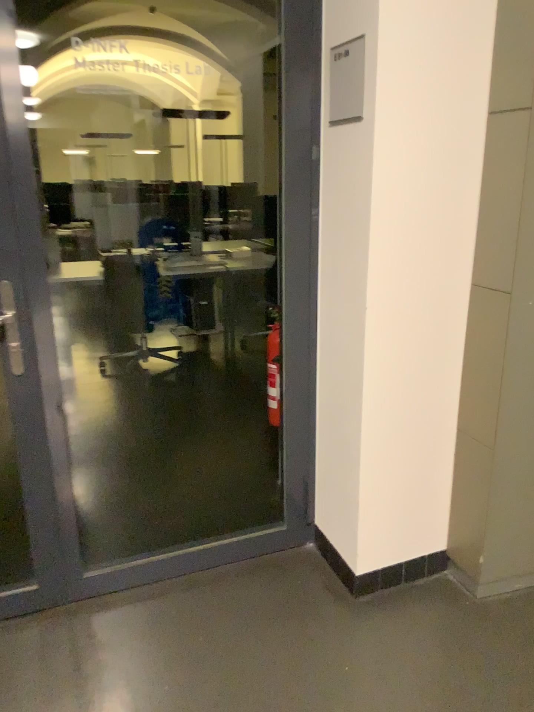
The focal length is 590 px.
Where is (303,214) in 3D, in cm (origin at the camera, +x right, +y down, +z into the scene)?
(13, -47, 206)

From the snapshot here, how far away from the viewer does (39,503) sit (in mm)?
1973

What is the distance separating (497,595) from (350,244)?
1.32 metres

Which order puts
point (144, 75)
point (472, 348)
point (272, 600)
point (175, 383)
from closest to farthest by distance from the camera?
point (144, 75) < point (472, 348) < point (272, 600) < point (175, 383)

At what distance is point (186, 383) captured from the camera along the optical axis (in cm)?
408

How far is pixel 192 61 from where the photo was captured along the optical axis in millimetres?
1753

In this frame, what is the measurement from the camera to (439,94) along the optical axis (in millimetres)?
1687

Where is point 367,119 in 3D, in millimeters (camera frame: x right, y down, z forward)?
(286, -646, 1662)

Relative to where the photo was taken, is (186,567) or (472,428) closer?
(472,428)

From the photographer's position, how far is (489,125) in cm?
171

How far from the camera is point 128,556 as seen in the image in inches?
87.0

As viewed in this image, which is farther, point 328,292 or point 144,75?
point 328,292

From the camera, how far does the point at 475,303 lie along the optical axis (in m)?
1.86

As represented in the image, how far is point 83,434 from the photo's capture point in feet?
11.1

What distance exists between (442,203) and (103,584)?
1.72 metres

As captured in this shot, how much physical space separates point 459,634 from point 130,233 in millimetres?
3936

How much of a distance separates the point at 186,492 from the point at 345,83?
6.17ft

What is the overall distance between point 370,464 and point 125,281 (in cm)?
288

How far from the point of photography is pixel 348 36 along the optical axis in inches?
67.0

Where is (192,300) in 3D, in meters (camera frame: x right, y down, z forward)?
(-0.61, -0.39, 4.84)

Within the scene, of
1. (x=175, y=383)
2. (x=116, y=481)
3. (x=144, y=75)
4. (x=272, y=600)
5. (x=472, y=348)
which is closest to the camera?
(x=144, y=75)

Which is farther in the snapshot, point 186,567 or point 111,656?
point 186,567

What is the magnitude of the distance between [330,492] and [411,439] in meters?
0.38
